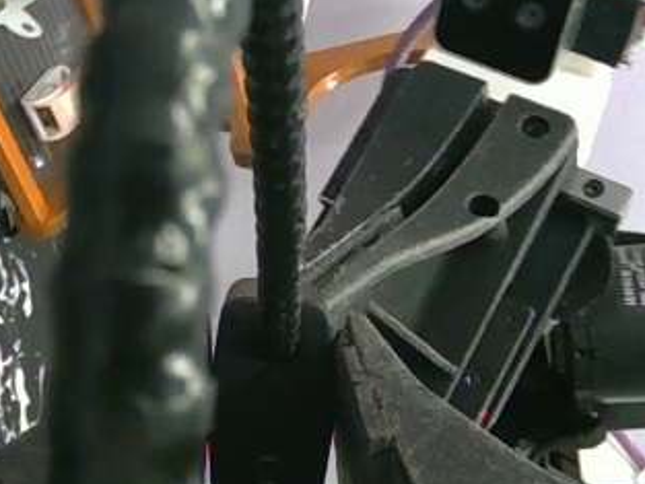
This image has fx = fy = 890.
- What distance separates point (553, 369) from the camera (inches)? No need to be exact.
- 13 inches
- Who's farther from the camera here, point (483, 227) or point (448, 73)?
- point (448, 73)
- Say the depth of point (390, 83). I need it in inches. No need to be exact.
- 10 inches
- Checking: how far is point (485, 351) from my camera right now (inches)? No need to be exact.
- 9 inches
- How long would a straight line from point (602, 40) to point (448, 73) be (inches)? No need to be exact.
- 2 inches
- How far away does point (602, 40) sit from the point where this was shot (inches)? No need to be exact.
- 11 inches
